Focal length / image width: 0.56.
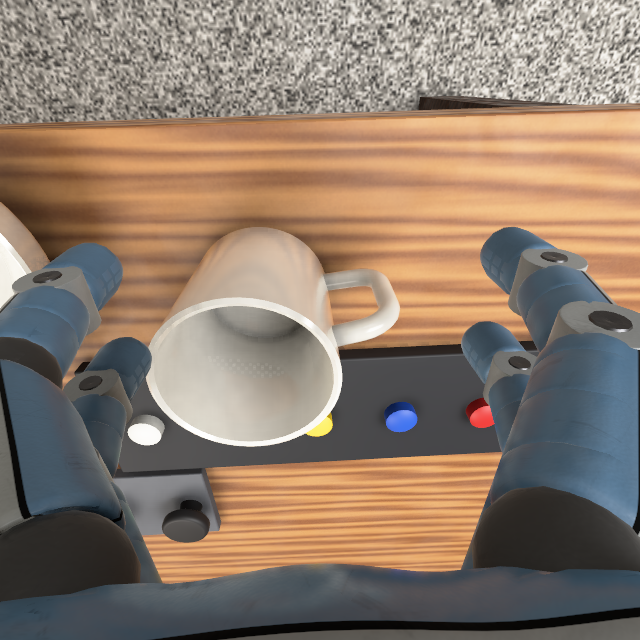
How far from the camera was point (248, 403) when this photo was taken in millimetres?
223

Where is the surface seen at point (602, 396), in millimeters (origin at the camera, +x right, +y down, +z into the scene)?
(42, 11, 56)

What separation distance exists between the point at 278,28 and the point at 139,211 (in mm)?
770

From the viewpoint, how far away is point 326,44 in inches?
31.36

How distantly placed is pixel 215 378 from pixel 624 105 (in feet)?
1.02

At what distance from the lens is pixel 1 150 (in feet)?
0.69

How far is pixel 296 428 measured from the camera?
0.653ft

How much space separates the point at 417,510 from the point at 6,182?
462 mm

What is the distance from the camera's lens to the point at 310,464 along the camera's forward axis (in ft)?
1.21

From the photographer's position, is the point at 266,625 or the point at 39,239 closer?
the point at 266,625

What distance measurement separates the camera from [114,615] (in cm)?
3.3

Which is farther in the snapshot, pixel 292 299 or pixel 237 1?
pixel 237 1

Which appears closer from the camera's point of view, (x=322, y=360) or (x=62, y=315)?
(x=62, y=315)

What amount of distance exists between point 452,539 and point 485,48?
3.119ft

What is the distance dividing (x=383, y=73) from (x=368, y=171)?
0.77m

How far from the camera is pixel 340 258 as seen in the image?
0.25m

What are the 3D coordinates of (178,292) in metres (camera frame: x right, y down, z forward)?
(-0.099, -0.019, 0.262)

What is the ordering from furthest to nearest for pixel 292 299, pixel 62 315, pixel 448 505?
pixel 448 505 > pixel 292 299 > pixel 62 315

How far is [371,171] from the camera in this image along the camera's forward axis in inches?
8.84

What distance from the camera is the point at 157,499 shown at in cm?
36.9

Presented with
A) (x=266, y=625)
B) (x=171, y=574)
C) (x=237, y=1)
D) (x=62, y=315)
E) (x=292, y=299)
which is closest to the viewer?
(x=266, y=625)

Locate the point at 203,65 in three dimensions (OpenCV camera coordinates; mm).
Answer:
(-252, -550, 807)

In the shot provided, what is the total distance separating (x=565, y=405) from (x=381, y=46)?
3.161 ft
